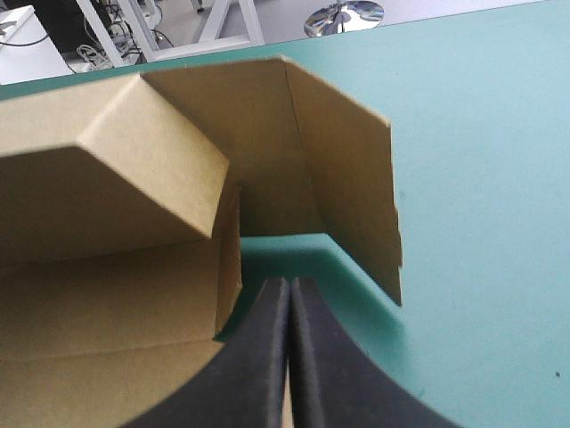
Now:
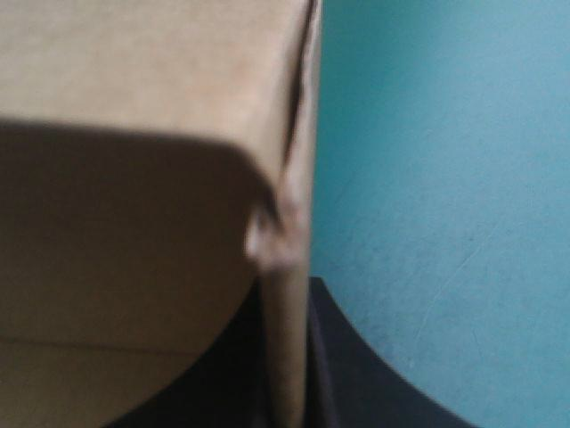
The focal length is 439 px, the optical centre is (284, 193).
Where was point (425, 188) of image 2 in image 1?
hidden
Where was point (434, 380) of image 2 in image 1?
[295, 235]
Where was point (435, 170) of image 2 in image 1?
hidden
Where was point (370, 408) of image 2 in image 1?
on the gripper
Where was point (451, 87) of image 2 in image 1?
hidden
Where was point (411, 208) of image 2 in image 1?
hidden
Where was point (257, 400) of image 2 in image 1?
on the gripper
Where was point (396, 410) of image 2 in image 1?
on the gripper
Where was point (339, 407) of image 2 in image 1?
on the gripper
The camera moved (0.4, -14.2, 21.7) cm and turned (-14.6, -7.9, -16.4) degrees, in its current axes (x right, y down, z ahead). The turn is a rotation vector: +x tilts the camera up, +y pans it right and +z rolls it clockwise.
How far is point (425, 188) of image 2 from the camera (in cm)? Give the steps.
Same point in image 1: hidden, so can't triangulate
Estimated depth ~ 25.4 cm
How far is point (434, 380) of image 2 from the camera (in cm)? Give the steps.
Same point in image 1: (295, 235)
Lens distortion: small
With the camera's turn undone = (295, 235) rotated by (14.6, 7.9, 16.4) degrees = (360, 134)
Disparity in y = 134 - 380 = -246 px
Pixels from centre = 134 - 193 = -59 px
Depth = (focal length * move down - pixels from centre * move ahead) / disparity = (439 * (-14.2) - (-59) * 21.7) / (-246) = (-6233.8 - (-1280.3)) / (-246) = -4953.5 / (-246) = 20.1 cm
